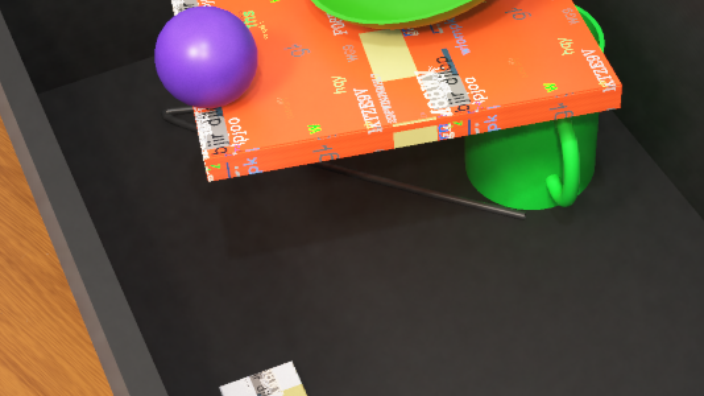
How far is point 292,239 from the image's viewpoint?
3.006 ft

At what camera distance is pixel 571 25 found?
2.765ft

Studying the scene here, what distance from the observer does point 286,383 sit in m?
0.794

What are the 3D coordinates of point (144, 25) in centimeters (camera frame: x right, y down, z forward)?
(-14.9, -12.4, 102.8)

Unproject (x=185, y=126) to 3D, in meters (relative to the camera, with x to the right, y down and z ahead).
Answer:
(-0.116, -0.050, 0.990)

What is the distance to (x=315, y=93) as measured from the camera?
2.649 feet

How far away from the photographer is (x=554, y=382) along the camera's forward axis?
0.824 m

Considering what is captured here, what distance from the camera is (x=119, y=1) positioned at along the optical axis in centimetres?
100.5

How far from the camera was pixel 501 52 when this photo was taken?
826 millimetres

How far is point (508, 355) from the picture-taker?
2.754 ft

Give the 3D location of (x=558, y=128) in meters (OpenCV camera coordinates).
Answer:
(0.124, -0.042, 0.841)

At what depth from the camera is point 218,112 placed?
0.799 meters
